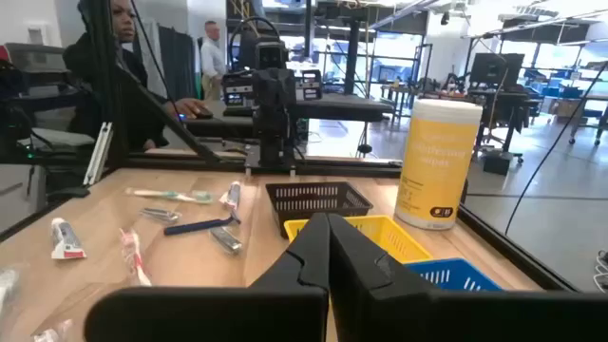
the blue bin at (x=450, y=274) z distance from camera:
0.34 m
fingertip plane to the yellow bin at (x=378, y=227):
0.30 m
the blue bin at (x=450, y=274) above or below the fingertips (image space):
below
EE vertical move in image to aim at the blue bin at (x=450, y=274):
down
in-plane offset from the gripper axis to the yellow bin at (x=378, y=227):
0.10 m to the right, then 0.18 m down
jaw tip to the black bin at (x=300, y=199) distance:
0.44 m
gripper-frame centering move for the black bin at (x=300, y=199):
0.01 m to the left, then 0.18 m down
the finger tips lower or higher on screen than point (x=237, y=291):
higher
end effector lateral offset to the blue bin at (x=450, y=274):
0.16 m to the right
